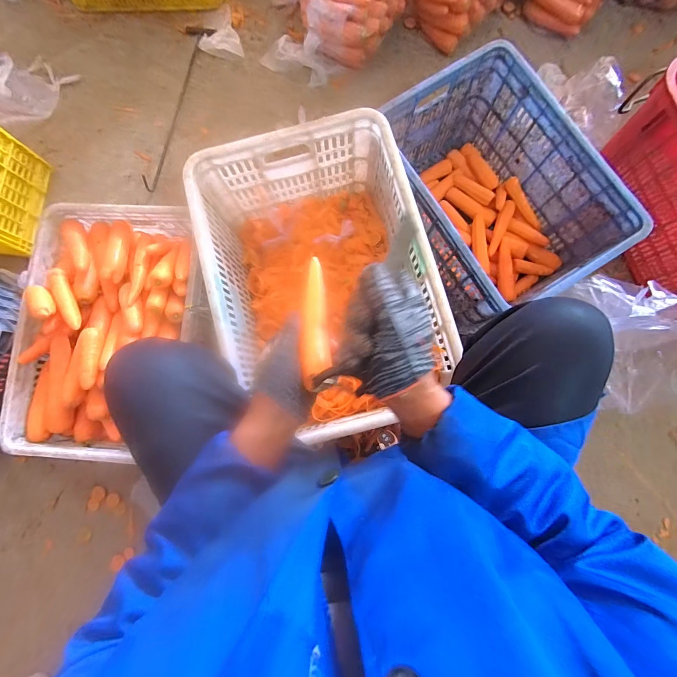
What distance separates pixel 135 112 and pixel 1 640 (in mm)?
1606

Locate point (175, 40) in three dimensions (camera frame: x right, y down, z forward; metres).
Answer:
(-0.556, -1.020, 1.101)

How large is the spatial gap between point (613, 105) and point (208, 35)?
4.155 feet

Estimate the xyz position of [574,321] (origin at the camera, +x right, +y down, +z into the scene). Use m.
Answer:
(0.288, -0.021, 0.392)

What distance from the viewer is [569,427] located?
0.388 metres

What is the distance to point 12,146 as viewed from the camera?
907mm

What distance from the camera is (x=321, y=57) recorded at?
1.026m

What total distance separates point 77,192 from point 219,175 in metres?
0.629

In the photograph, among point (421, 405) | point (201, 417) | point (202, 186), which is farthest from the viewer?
point (202, 186)

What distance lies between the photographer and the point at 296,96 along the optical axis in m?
1.034

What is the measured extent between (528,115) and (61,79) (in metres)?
1.462

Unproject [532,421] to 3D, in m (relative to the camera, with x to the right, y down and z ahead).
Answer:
(0.237, 0.101, 0.394)

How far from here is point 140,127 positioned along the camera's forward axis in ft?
3.456

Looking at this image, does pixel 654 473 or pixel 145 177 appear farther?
pixel 145 177

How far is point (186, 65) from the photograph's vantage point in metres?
1.077

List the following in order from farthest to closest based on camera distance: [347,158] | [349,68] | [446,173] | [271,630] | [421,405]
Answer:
[349,68], [446,173], [347,158], [421,405], [271,630]

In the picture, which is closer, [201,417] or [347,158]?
[201,417]

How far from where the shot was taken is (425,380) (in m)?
0.309

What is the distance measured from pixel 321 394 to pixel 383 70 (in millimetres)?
1039

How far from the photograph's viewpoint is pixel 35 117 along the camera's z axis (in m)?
1.062

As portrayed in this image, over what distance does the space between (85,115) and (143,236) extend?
0.752 m

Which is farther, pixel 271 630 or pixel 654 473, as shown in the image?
pixel 654 473

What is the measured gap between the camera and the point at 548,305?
42.1 cm
